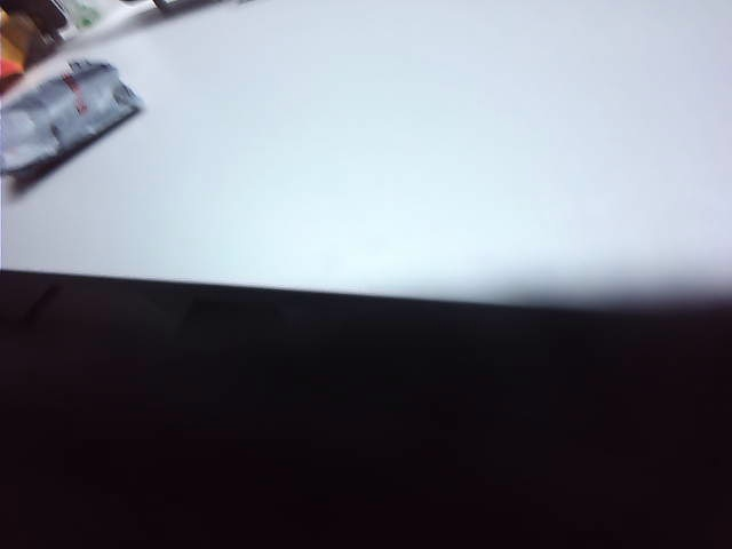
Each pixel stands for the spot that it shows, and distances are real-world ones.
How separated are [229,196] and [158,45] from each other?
0.583 metres

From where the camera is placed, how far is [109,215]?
0.575m

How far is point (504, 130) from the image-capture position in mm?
396

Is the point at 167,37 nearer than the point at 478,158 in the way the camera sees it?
No

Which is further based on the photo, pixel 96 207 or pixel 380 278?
pixel 96 207

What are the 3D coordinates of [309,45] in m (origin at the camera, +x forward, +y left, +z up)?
(0.656, 0.079, 0.286)

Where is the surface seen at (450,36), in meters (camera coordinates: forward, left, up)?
(0.526, -0.078, 0.239)

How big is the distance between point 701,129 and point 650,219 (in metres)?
0.077

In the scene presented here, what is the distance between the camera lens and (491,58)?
46.7 centimetres

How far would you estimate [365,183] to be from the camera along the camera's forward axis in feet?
1.392

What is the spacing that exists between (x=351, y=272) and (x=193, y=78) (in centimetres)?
52.7

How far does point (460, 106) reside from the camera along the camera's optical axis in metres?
0.439

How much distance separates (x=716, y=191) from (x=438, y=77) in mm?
270

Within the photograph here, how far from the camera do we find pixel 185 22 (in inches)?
37.36

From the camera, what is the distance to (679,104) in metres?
0.341

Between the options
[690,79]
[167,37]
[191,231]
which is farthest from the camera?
[167,37]

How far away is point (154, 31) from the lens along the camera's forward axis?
98.8 centimetres

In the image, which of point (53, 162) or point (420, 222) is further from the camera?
point (53, 162)

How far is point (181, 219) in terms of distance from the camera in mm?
506

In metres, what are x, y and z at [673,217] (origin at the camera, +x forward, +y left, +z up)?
(0.291, -0.167, 0.031)

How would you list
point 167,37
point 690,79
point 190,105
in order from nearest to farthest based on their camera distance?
1. point 690,79
2. point 190,105
3. point 167,37

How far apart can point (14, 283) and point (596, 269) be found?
24.09 inches

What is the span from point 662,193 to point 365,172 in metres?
0.222
